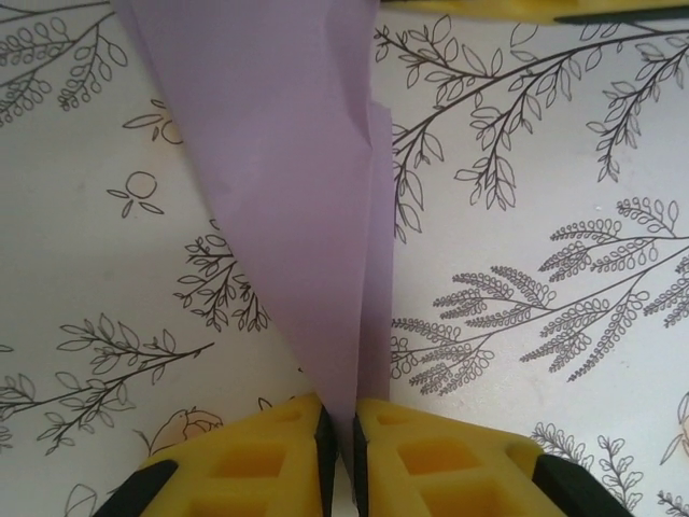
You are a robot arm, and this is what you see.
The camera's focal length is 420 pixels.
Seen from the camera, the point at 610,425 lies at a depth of 4.1 inches.
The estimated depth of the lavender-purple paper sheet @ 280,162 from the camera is 3.4 inches.
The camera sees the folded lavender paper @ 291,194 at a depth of 3.5 inches.
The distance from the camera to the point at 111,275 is 3.4 inches.
